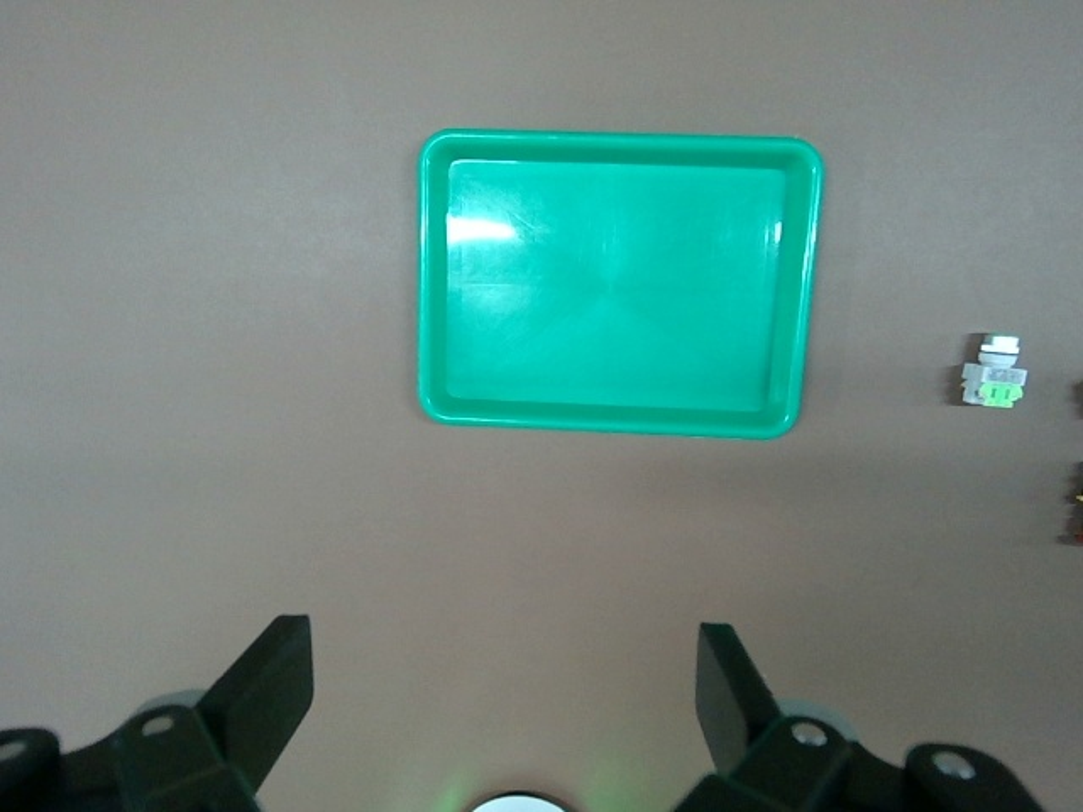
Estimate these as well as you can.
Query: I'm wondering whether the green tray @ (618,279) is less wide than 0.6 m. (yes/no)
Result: Yes
